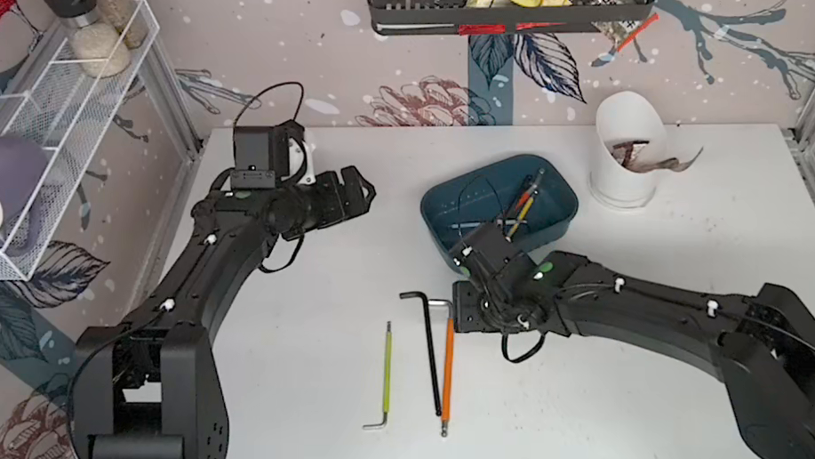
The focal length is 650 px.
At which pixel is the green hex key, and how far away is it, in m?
(389, 341), 0.964 m
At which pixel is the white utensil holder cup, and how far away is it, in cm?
(629, 127), 107.6 cm
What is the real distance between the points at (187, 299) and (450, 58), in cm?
75.0
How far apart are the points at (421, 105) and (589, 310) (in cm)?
71.1
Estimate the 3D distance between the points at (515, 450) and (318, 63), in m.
0.720
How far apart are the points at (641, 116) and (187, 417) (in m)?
0.823
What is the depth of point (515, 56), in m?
1.173
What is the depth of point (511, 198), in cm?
111.9
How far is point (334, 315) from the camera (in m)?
1.004
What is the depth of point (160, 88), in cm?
115.3
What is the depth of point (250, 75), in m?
1.185
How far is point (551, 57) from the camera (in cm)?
117.9
